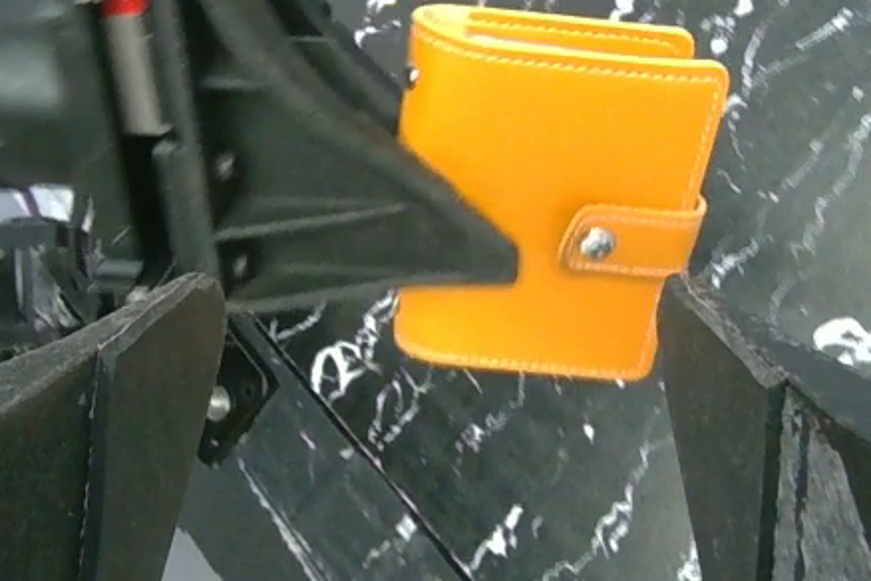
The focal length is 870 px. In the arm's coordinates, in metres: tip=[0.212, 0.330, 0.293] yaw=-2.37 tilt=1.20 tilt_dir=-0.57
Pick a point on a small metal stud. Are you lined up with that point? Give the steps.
Small metal stud: at (599, 243)
Where the gripper would land, going straight down: (760, 371)
Offset right in the image ≈ 0.000 m
Offset up in the image ≈ 0.023 m
Image right, in the arm's axes = (cos(yaw), sin(yaw)) = (cos(-2.37), sin(-2.37)) = (-0.717, -0.697)
Image up, in the arm's axes = (-sin(yaw), cos(yaw)) = (0.697, -0.717)
Move = offset right × image right + offset up × image up = 0.000 × (-0.717, -0.697) + 0.023 × (0.697, -0.717) = (0.016, -0.016) m
Target = tip + move = (0.212, 0.330) + (0.016, -0.016) = (0.228, 0.314) m
Length of the move = √(0.016² + (-0.016)²) = 0.023 m
Lined up (within 0.02 m)? 0.023 ≥ 0.02, so no
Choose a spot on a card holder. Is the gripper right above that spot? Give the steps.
Card holder: at (563, 108)
Where the gripper would land, going straight down: (760, 371)
Offset right in the image ≈ 0.002 m
Offset up in the image ≈ 0.051 m
Image right, in the arm's axes = (cos(yaw), sin(yaw)) = (cos(-2.37), sin(-2.37)) = (-0.717, -0.697)
Image up, in the arm's axes = (-sin(yaw), cos(yaw)) = (0.697, -0.717)
Move = offset right × image right + offset up × image up = 0.002 × (-0.717, -0.697) + 0.051 × (0.697, -0.717) = (0.034, -0.038) m
Target = tip + move = (0.212, 0.330) + (0.034, -0.038) = (0.246, 0.292) m
Length of the move = √(0.034² + (-0.038)²) = 0.051 m
Lined up (within 0.02 m)? 0.051 ≥ 0.02, so no
